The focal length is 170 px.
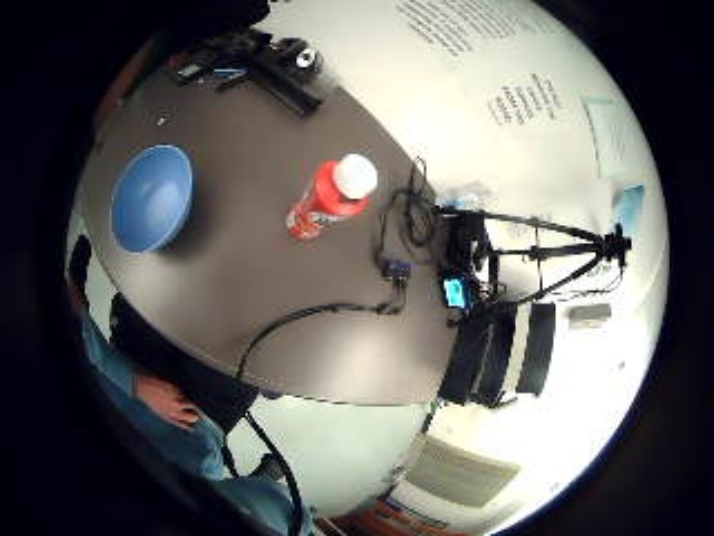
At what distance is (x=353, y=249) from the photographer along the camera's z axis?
0.36 metres

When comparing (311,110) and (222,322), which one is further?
(311,110)

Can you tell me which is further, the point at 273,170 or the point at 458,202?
the point at 458,202

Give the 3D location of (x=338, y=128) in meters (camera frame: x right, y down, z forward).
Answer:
(-0.062, -0.332, 0.359)

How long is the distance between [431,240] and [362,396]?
1.629ft

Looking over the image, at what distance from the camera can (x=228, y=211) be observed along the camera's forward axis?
21.6cm

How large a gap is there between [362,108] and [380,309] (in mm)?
594

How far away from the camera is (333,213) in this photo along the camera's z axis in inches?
6.77

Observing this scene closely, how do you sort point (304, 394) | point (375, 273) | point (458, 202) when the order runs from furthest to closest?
point (458, 202) → point (375, 273) → point (304, 394)

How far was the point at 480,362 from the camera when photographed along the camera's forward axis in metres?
0.78

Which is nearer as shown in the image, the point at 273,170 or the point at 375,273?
the point at 273,170

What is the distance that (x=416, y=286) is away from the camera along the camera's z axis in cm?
48.9

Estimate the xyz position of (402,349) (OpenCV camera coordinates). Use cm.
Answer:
(11.4, 25.8, 43.2)

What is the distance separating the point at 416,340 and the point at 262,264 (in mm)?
467

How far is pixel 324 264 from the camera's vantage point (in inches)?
12.52

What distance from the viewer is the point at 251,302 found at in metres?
0.23

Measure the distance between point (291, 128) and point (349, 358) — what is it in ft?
1.68

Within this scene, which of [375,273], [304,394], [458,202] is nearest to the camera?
[304,394]

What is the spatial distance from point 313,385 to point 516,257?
1063mm

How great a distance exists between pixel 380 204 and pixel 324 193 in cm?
29.2

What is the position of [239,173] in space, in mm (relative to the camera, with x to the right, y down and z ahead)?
(-210, -146, 227)

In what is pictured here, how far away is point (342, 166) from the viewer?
0.14m

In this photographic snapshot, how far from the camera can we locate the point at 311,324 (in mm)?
288
